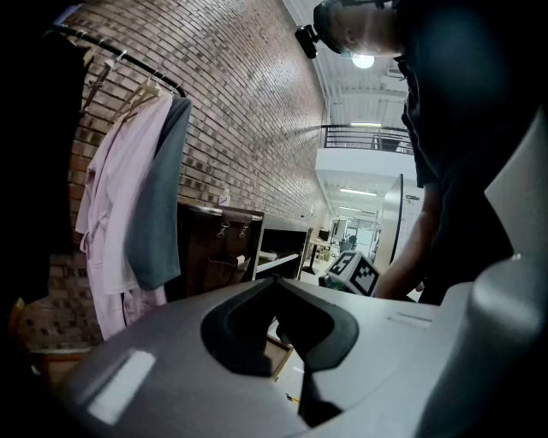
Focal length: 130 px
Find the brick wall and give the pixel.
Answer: (249,103)
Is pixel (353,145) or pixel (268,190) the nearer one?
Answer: pixel (268,190)
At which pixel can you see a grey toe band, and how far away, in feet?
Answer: no grey toe band visible
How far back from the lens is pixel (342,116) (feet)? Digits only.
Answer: 12
